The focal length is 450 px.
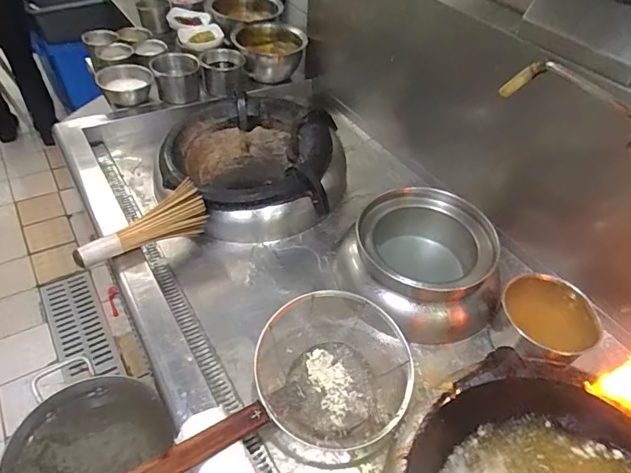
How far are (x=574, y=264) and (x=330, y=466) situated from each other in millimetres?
799

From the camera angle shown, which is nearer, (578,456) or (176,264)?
(578,456)

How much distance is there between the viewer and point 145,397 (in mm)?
1003

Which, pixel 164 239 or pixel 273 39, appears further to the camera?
pixel 273 39

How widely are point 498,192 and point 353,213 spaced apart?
1.395ft

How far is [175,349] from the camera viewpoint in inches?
34.64

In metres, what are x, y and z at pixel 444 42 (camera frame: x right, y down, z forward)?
(0.462, -0.697, 1.634)

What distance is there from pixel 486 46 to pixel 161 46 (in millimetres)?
1134

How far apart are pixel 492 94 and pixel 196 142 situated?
102.5 cm

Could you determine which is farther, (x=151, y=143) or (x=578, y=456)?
(x=151, y=143)

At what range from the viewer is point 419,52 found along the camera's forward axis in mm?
1669

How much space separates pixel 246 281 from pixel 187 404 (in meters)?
0.342

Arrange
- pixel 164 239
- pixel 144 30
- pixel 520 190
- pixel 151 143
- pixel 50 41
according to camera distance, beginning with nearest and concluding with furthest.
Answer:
pixel 164 239, pixel 520 190, pixel 151 143, pixel 144 30, pixel 50 41

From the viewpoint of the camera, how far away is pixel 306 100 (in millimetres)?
1725

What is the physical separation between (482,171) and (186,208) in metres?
1.048

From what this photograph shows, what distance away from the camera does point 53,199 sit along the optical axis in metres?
2.200

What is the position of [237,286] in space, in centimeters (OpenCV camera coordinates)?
(-18.4, 11.9, 107.9)

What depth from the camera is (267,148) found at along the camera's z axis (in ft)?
4.789

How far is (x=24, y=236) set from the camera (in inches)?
80.14

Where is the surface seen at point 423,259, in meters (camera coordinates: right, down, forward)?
(0.259, 0.056, 1.090)

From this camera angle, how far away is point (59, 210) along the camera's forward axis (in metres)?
2.159

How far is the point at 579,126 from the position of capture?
1.388m

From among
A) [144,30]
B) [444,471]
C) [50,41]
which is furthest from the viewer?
[50,41]
